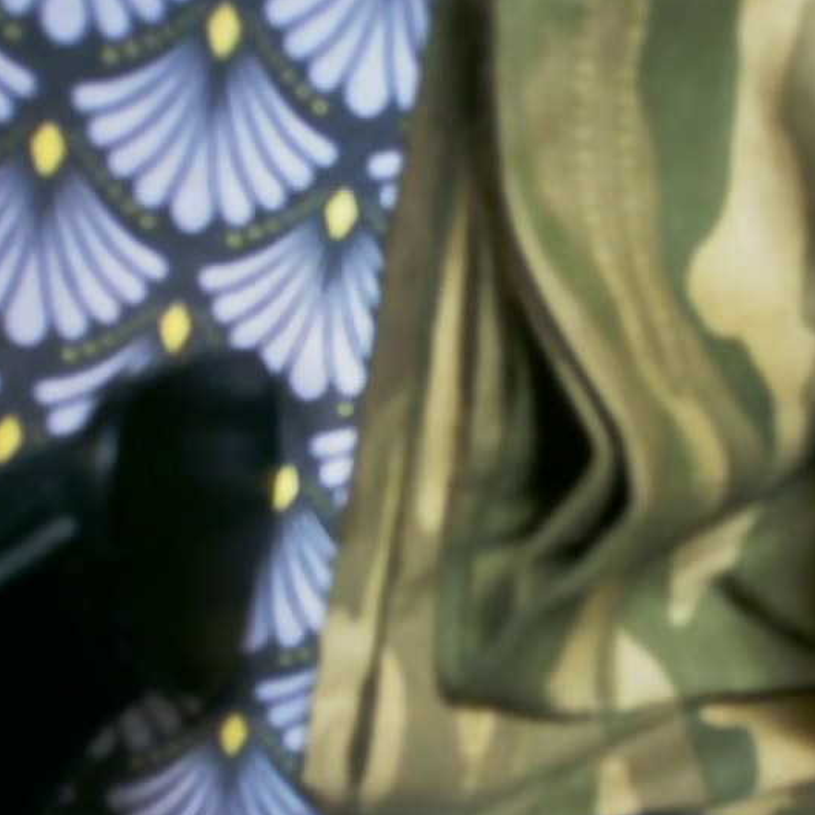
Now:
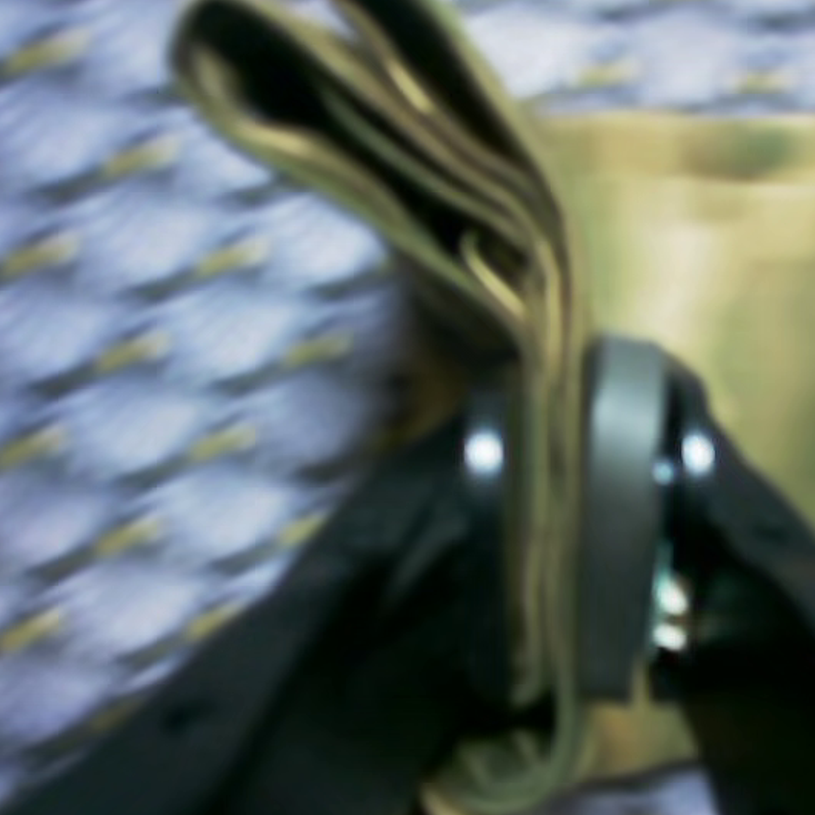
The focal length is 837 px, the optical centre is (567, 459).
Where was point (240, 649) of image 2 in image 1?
on the gripper
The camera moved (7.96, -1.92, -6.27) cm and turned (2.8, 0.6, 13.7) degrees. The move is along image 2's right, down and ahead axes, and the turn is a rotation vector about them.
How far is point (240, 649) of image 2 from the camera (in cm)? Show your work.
In image 1: it moves with the camera, so can't triangulate
Depth by eye: about 6.9 cm
